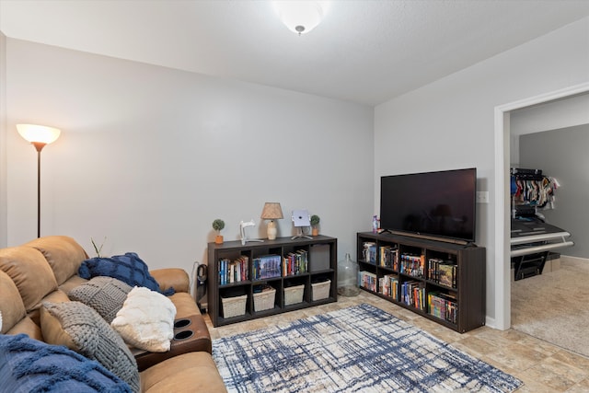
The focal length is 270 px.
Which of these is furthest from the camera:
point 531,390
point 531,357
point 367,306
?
point 367,306

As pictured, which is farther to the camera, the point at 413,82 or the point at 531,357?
the point at 413,82

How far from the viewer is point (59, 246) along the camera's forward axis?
5.84 ft

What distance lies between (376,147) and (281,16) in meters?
2.64

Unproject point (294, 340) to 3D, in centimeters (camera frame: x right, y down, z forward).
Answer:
(0, 126, 241)

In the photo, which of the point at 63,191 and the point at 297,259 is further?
the point at 297,259

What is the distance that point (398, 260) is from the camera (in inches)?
126

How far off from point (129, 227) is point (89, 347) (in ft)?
6.23

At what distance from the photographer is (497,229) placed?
2.62m

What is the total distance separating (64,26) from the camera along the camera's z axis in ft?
7.08

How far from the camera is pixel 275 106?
342cm

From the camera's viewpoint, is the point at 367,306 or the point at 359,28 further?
the point at 367,306

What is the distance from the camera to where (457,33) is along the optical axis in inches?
89.4

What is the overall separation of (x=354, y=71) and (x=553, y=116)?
380 cm

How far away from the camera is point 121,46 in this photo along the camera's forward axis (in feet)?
8.05

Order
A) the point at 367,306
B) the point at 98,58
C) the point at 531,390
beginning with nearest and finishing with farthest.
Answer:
the point at 531,390 < the point at 98,58 < the point at 367,306

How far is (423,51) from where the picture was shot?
2547 mm

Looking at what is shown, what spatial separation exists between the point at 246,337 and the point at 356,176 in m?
2.55

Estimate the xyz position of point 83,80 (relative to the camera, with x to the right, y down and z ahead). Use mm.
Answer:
(-1964, -1078, 2553)

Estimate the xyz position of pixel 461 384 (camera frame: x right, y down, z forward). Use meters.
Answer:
(1.11, 1.25, 1.82)

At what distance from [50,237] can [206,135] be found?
1675mm

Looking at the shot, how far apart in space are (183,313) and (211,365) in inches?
26.0

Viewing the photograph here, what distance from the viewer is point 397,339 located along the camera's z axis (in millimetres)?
2426
